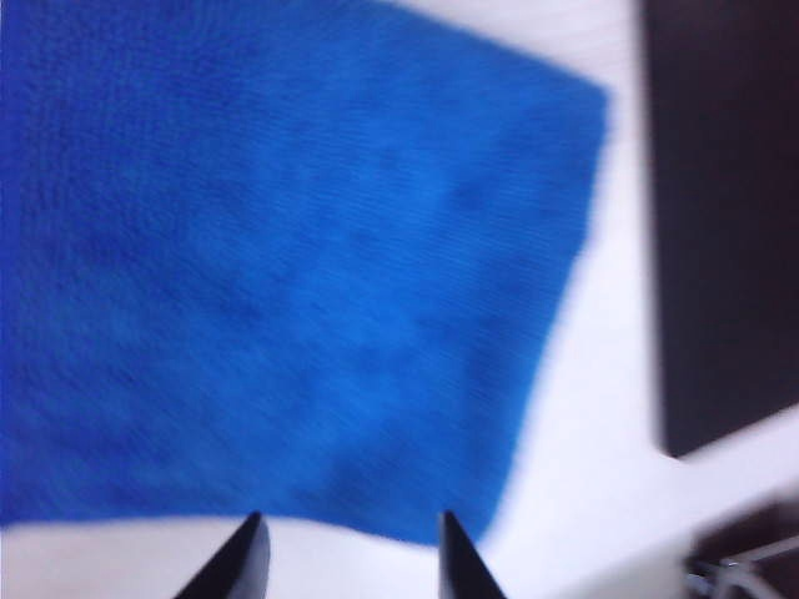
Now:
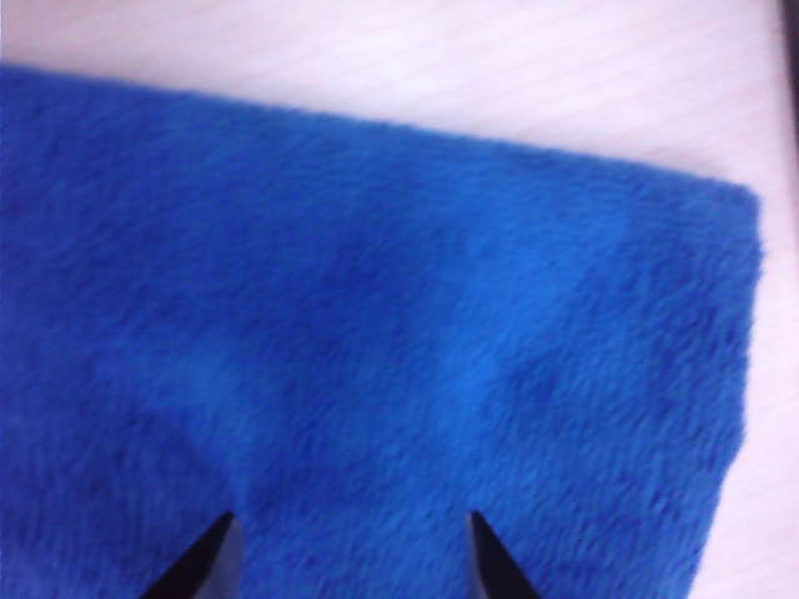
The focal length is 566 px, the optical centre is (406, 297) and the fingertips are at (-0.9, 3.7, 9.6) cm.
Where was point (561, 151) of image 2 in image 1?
[497, 43]
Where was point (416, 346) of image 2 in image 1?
[403, 160]
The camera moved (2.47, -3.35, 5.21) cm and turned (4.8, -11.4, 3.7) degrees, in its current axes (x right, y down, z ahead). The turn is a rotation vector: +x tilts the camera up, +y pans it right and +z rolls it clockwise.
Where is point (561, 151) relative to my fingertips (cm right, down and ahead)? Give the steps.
Same point in image 1: (497, 43)
Lens distortion: small
Without the rotation = (497, 43) rotated by (-4.8, 11.4, -3.7) degrees = (597, 78)
Shift in y = 78 − 151 = -73 px
Pixels from centre = 78 − 297 = -219 px
Depth = (focal length × move down − pixels from centre × move ahead) / shift = (566 × (-3.35) − (-219) × 5.21) / (-73) = (-1896.1 − (-1140.99)) / (-73) = -755.11 / (-73) = 10.3 cm
Right of the camera = (x − centre x) × depth / focal length = (561 − 406) × 10.3 / 566 = 2.8 cm
Down from the camera = (y − centre y) × depth / focal length = (151 − 297) × 10.3 / 566 = -2.7 cm
From the fingertips = (right, down, depth) − fingertips = (2.8, -2.7, 10.3) − (-0.9, 3.7, 9.6) = (3.7, -6.4, 0.7) cm
If I closed now, would that point be between the fingertips? no
